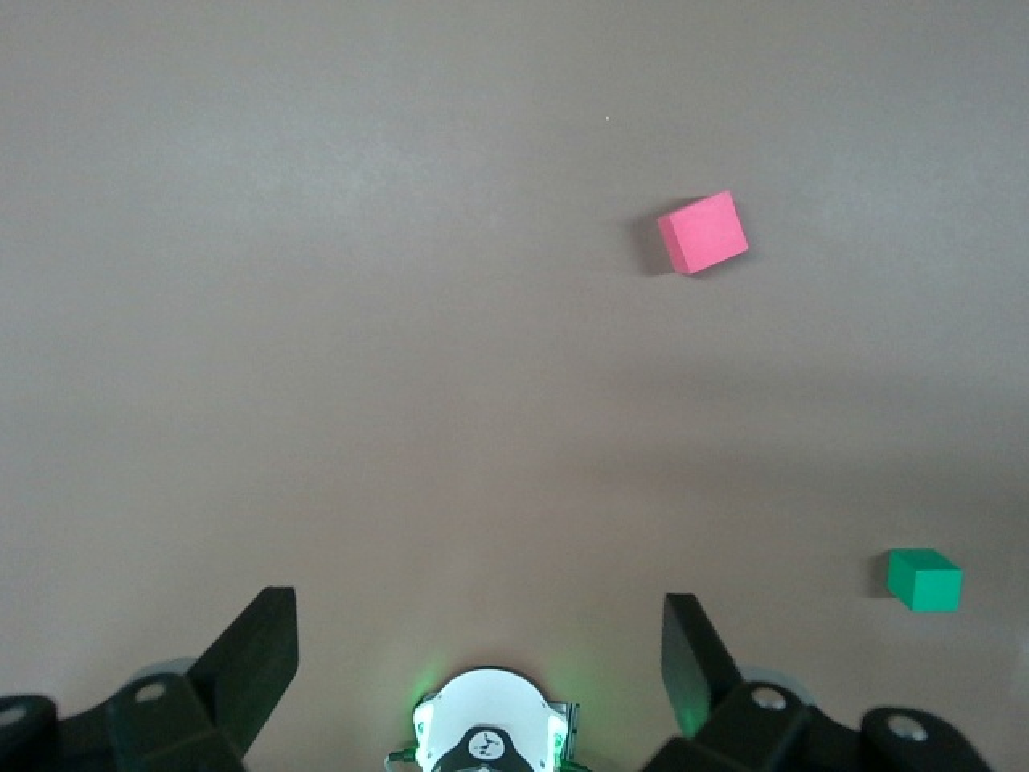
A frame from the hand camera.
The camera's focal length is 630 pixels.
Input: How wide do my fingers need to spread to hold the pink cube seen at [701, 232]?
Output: Approximately 2.8 inches.
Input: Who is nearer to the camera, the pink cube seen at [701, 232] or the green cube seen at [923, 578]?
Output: Closer: the pink cube
